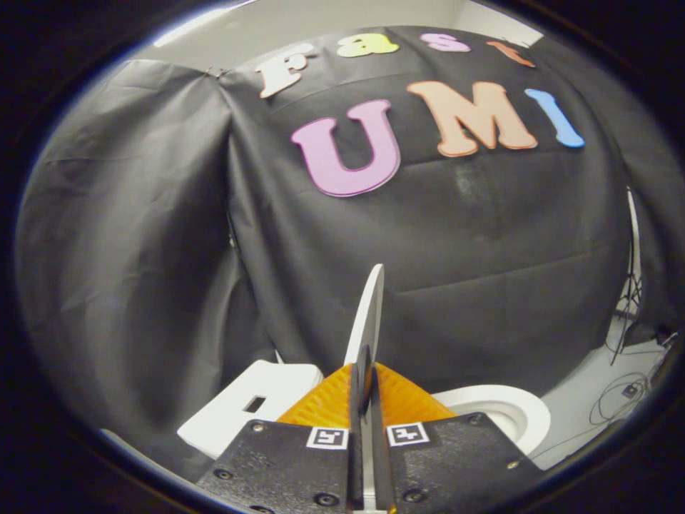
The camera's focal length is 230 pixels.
i need the depth for the white toilet tank @ (250, 414)
I need it in meters. A rough figure will do. Answer: Roughly 0.30m.
Depth to pixel (479, 191), please. I need it in meters. A rough figure will do. Answer: Roughly 0.48m.
What is the Euclidean distance between pixel (252, 125) and the white toilet tank @ (250, 414)? I need it in meters. A rough figure will do. Answer: Roughly 0.97m.
I'd like the distance from the camera to pixel (218, 234). I need it in meters. A rough figure will do. Answer: Roughly 0.59m.
Straight-line distance, pixel (514, 268) to pixel (455, 268)? I need it in meters. A rough figure will do. Answer: Roughly 0.17m.
Range to pixel (514, 268)? I need it in meters. A rough figure will do. Answer: Roughly 0.47m.
Need depth of pixel (455, 268) from the camera. I need it in meters. A rough figure will do. Answer: Roughly 0.51m.
Distance from pixel (354, 165) to pixel (479, 191)? I need it in meters. A rough figure will do. Answer: Roughly 0.34m.
